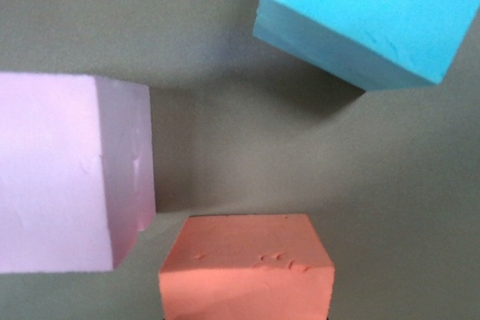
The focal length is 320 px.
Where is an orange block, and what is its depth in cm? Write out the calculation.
Pixel: (247, 279)
Endpoints: (163, 309), (328, 304)
Apparent span = √((328 - 163)² + (309 - 304)²) = 165 px
Physical span ≈ 6.0 cm
Depth = focal length · physical span / apparent span = 320 · 6.0 / 165 = 11.6 cm
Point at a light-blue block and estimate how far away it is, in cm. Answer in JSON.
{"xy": [380, 45], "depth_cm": 9.7}
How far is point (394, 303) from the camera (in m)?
0.193
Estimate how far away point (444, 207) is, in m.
0.177
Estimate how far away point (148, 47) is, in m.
0.142
